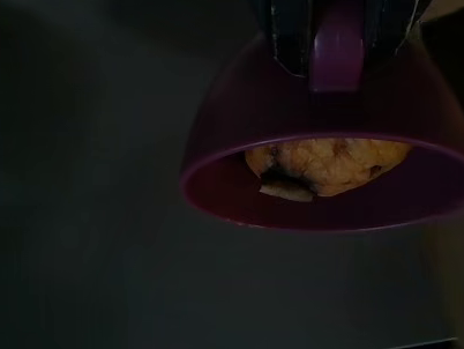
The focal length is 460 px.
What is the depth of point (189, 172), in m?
0.127
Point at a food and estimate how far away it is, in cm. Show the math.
Location: (296, 170)
Edge pixels: (257, 176), (403, 159)
Span in the image = √((403 - 257)² + (176 - 159)²) = 147 px
True span ≈ 5.2 cm
Depth = focal length × true span / span in the image = 460 × 5.2 / 147 = 16.3 cm
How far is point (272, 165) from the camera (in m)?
0.162
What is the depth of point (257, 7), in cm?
8.4
